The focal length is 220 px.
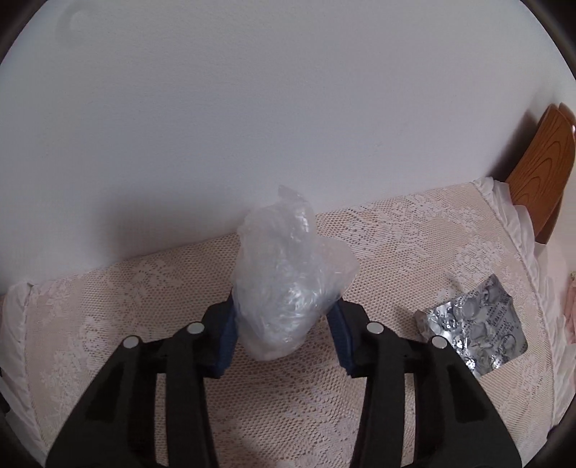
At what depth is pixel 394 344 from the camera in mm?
67

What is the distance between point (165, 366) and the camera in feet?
0.211

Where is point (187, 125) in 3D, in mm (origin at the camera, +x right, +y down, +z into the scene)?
(-41, -47, 81)

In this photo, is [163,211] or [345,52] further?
[163,211]

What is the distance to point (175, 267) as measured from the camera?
13.7 cm

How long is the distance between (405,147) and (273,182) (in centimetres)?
9.8

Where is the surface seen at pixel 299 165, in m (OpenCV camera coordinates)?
(0.009, -0.039, 0.122)

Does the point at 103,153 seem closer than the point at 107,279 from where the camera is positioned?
Yes

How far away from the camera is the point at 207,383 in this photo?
0.099m

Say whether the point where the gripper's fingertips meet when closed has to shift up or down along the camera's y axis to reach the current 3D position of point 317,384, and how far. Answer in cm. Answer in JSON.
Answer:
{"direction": "down", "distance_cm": 5.0}

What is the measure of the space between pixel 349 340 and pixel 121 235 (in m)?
0.141

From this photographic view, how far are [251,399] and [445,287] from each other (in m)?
0.158

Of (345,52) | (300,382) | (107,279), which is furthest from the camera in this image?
(107,279)

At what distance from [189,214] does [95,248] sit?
0.253 feet

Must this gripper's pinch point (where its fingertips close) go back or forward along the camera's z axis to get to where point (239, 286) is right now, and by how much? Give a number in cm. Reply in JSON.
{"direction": "back", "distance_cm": 2.9}

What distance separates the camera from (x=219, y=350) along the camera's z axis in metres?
0.070

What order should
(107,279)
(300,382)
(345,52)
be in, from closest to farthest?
1. (345,52)
2. (300,382)
3. (107,279)

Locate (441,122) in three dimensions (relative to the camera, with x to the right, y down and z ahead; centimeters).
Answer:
(11.6, -8.3, 11.7)

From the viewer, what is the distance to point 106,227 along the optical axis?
10.4 cm

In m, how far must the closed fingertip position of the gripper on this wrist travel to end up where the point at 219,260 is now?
0.047

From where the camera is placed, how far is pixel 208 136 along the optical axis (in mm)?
89

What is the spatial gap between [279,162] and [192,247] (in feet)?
0.273

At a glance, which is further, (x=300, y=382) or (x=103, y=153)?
(x=300, y=382)

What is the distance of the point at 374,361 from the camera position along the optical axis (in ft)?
0.205

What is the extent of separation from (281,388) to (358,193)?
143mm

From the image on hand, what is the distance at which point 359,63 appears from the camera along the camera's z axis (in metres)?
0.077

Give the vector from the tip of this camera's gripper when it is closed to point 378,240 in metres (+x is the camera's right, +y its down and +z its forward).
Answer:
(0.072, -0.031, 0.028)
